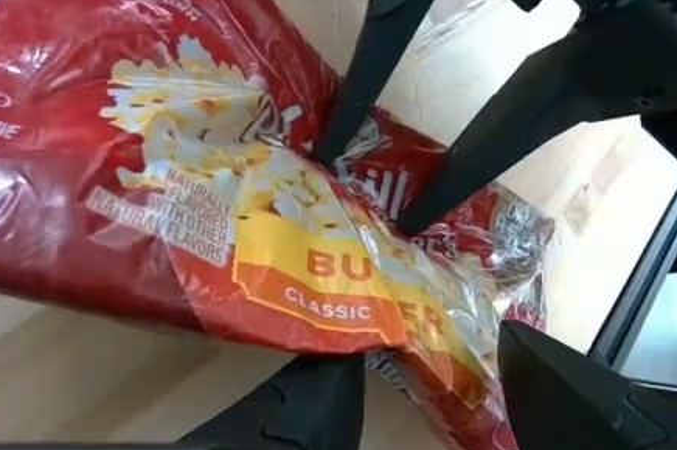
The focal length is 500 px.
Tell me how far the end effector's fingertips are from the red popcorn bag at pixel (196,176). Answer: 59 millimetres.
